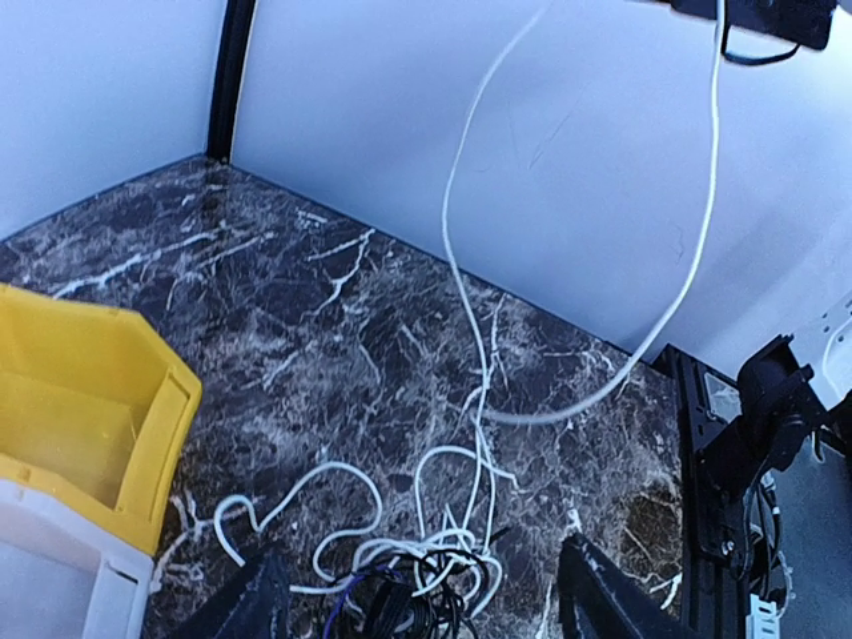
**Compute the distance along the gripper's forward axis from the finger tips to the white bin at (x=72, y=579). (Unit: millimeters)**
36 mm.

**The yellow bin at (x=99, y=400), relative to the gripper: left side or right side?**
Left.

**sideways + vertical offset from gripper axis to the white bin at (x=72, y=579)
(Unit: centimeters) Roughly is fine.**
Left by 19 cm, then down by 11 cm.

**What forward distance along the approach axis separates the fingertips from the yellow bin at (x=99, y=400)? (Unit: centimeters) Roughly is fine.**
15 cm.

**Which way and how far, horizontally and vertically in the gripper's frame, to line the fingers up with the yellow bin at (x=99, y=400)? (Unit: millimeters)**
Left by 221 mm, then down by 68 mm.

